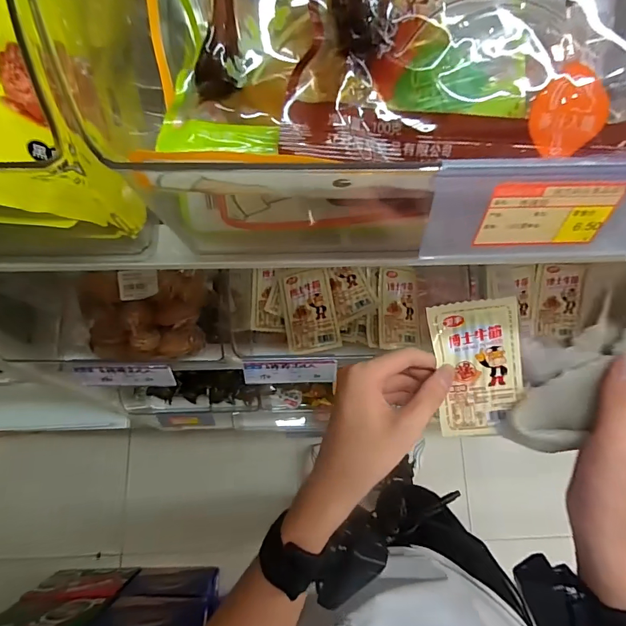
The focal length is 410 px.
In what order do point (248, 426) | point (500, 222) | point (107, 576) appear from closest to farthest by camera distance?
point (500, 222), point (248, 426), point (107, 576)

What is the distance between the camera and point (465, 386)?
345 mm

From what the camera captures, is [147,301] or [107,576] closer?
[147,301]

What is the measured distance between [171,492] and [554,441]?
1.548m

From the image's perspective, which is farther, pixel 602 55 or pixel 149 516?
pixel 149 516

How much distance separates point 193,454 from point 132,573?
16.49 inches

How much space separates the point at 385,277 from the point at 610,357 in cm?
28.1

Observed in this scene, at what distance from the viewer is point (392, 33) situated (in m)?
0.149

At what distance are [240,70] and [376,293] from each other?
39.8 centimetres

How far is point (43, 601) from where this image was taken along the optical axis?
46.82 inches

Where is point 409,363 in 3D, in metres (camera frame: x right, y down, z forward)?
(0.076, 0.040, 0.327)

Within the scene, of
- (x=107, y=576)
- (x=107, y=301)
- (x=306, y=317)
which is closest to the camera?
(x=107, y=301)

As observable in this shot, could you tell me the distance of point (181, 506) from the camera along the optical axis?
5.135ft

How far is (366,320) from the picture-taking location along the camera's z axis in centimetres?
53.5

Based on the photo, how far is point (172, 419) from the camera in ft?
2.538

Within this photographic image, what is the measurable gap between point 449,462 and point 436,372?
127.3 centimetres

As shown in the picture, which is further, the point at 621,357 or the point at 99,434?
the point at 99,434

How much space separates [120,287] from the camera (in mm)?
412

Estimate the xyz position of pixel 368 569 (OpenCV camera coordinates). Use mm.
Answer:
(43, 199, 320)

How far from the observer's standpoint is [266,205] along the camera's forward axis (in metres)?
0.206

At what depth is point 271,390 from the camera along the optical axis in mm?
808

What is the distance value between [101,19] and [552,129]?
0.232 metres

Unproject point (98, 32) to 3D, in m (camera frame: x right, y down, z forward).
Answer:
(-0.113, -0.147, 0.218)
